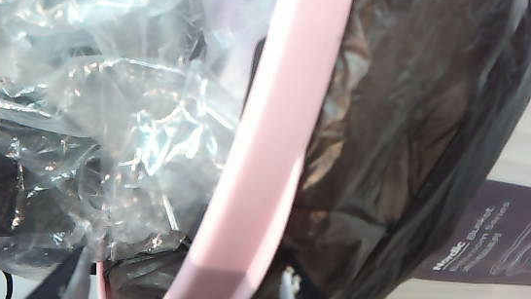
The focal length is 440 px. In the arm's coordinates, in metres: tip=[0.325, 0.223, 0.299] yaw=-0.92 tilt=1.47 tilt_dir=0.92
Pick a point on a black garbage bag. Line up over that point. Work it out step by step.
Black garbage bag: at (414, 79)
Going straight down, the gripper lands at: (211, 264)
Error right in the picture ≈ 0.041 m
Error up in the picture ≈ 0.031 m
Picture right, in the arm's axes = (cos(yaw), sin(yaw)) = (cos(-0.92), sin(-0.92)) = (0.606, -0.796)
Picture up, in the arm's axes = (-sin(yaw), cos(yaw)) = (0.796, 0.606)
Move = error right × picture right + error up × picture up = 0.041 × (0.606, -0.796) + 0.031 × (0.796, 0.606) = (0.050, -0.014) m
New position = tip + move = (0.325, 0.223) + (0.050, -0.014) = (0.375, 0.209) m
Distance to move = √(0.050² + (-0.014)²) = 0.052 m
Lined up before moving (within 0.02 m)? 0.052 ≥ 0.02, so no
